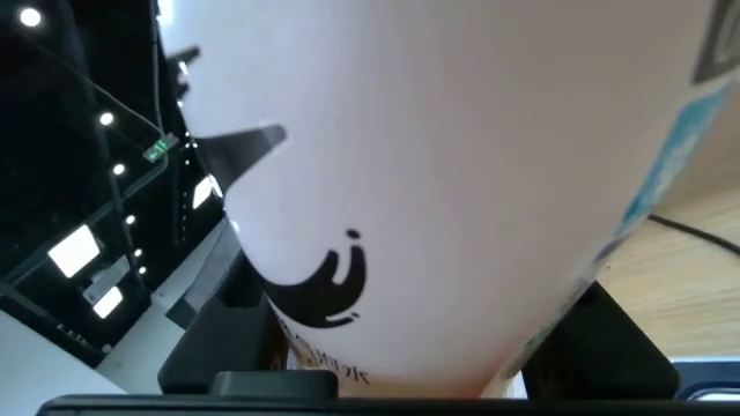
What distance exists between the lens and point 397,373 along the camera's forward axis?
69 mm

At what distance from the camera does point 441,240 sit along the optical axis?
51 millimetres

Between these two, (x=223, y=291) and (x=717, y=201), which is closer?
(x=223, y=291)

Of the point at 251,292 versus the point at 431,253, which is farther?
the point at 251,292

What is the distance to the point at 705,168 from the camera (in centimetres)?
31.8

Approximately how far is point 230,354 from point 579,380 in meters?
0.06

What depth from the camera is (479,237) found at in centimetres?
5.0

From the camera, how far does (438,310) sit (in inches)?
2.29

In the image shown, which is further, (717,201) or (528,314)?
(717,201)

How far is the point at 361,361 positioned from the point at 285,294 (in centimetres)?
1.9

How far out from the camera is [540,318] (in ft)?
0.20

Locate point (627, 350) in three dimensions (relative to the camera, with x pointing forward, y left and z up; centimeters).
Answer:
(7.0, -4.8, -2.7)

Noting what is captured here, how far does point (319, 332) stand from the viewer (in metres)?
0.07

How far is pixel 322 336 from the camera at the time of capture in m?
0.07

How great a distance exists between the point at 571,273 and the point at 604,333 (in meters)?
0.03

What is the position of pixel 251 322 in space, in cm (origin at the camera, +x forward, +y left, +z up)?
(7.7, 2.4, -2.4)

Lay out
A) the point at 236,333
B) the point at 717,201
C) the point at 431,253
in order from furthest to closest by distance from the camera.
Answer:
1. the point at 717,201
2. the point at 236,333
3. the point at 431,253

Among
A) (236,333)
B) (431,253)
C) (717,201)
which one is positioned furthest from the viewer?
(717,201)

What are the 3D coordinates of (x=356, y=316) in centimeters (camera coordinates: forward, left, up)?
(6.1, 0.2, -1.8)

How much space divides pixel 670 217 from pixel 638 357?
0.33 metres

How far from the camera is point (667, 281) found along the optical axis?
11.09 inches
